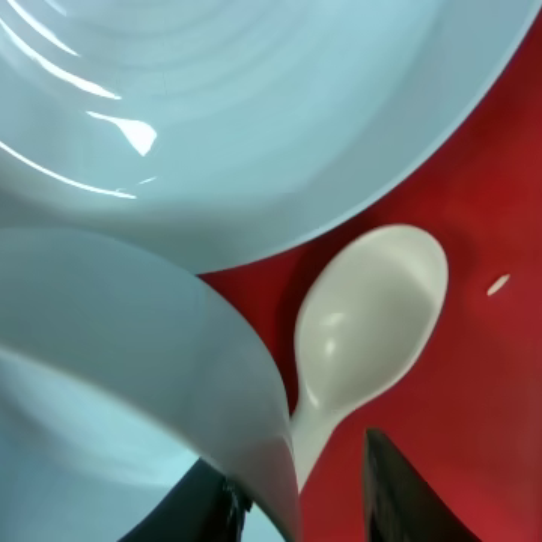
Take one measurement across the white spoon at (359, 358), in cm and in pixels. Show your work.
True span ≈ 3.0 cm
Endpoints: (298, 314), (395, 383)
Apparent span = √((395 − 298)² + (383 − 314)²) = 119 px
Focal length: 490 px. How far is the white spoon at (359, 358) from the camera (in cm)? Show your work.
Depth = focal length × true span ÷ apparent span = 490 × 3.0 ÷ 119 = 12.4 cm
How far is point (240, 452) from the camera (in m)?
0.082
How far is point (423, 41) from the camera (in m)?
0.105
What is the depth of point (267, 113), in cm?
11.9
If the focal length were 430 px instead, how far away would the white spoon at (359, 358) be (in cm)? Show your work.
Depth = focal length × true span ÷ apparent span = 430 × 3.0 ÷ 119 = 10.8 cm
